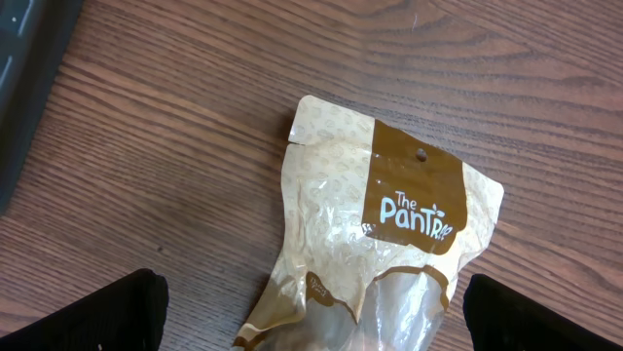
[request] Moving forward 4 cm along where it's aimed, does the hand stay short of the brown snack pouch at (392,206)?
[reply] yes
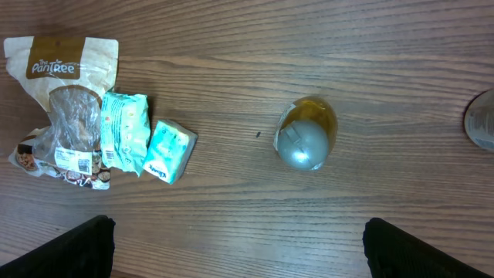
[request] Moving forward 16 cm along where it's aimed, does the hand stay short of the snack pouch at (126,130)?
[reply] yes
